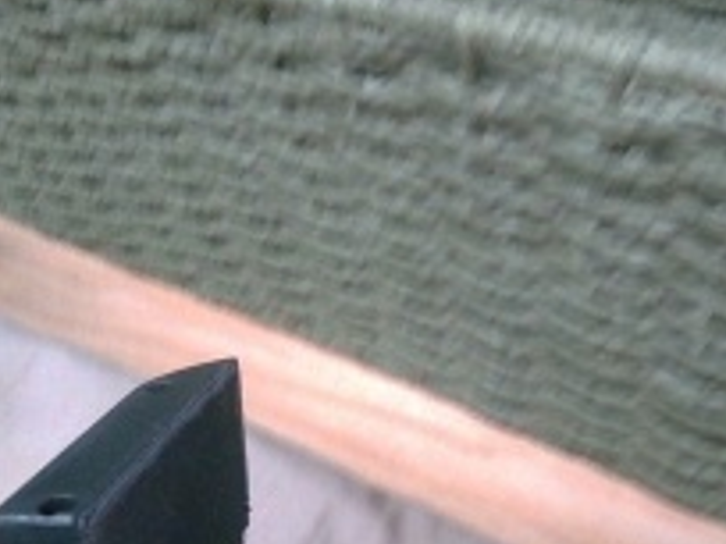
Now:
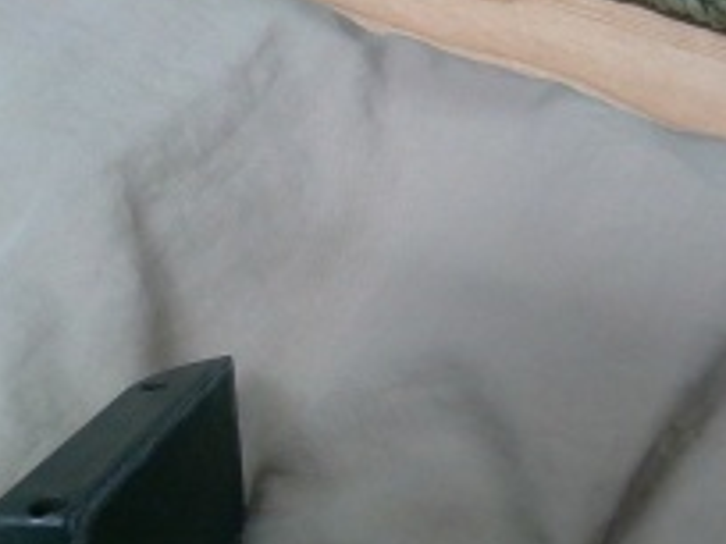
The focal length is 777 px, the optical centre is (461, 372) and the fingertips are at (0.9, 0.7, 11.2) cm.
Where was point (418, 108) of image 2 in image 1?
out of view
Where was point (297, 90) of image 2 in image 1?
out of view
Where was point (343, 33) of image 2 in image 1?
[373, 507]
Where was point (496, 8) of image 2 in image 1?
[481, 459]
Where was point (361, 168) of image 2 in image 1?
out of view
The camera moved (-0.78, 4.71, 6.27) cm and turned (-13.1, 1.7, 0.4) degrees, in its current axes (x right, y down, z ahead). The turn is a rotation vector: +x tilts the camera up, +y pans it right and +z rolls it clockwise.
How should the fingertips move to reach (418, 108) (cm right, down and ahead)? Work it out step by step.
In image 1: out of view, so can't triangulate
Depth ≈ 12.4 cm
Right of the camera = (x − centre x) × depth ÷ focal length = (418 − 461) × 12.4 ÷ 777 = -0.7 cm
Down from the camera = (y − centre y) × depth ÷ focal length = (108 − 372) × 12.4 ÷ 777 = -4.2 cm
Offset = (right, down, depth) − fingertips = (-0.7, -4.2, 12.4) − (0.9, 0.7, 11.2) = (-1.6, -4.9, 1.2) cm
Between the fingers? no
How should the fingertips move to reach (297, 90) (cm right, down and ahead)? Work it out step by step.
In image 1: out of view, so can't triangulate
Depth ≈ 12.4 cm
Right of the camera = (x − centre x) × depth ÷ focal length = (297 − 461) × 12.4 ÷ 777 = -2.6 cm
Down from the camera = (y − centre y) × depth ÷ focal length = (90 − 372) × 12.4 ÷ 777 = -4.5 cm
Offset = (right, down, depth) − fingertips = (-2.6, -4.5, 12.4) − (0.9, 0.7, 11.2) = (-3.5, -5.2, 1.2) cm
Between the fingers? no
